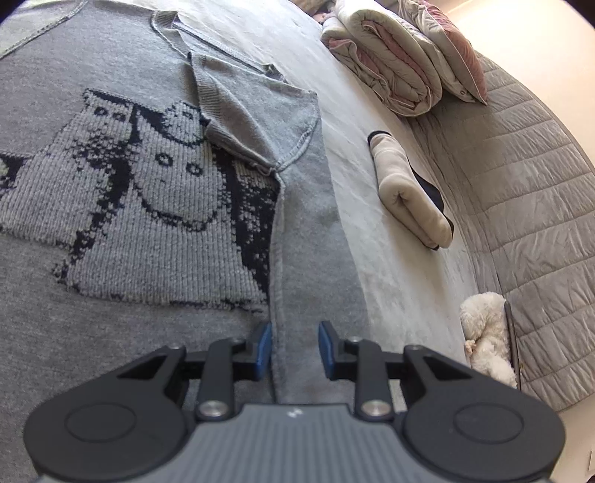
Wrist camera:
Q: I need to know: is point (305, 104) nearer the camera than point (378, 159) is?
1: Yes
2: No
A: 1
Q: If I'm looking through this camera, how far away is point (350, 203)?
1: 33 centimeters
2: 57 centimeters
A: 1
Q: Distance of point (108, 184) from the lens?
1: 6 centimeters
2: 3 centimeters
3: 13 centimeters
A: 3
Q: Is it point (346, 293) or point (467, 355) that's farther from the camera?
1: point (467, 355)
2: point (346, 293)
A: 1
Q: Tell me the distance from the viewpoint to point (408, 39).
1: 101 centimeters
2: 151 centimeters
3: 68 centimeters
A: 3
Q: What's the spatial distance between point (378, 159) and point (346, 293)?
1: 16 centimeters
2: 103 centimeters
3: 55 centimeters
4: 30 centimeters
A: 4
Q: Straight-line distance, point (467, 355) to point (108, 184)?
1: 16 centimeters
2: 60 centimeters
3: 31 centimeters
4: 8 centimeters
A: 2
